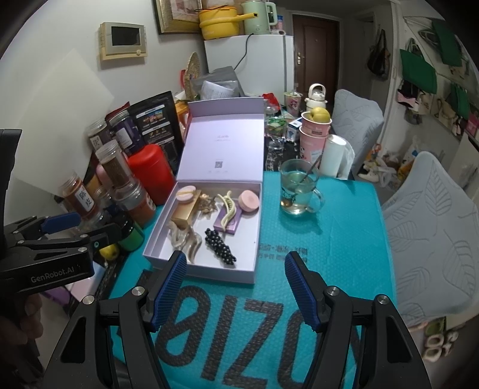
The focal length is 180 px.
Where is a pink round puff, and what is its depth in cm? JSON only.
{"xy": [248, 200], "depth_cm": 42.5}
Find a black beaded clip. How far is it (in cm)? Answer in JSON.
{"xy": [220, 245], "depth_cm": 35.9}
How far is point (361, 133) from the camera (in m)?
0.525
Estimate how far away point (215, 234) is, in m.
0.384
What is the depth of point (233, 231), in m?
0.396
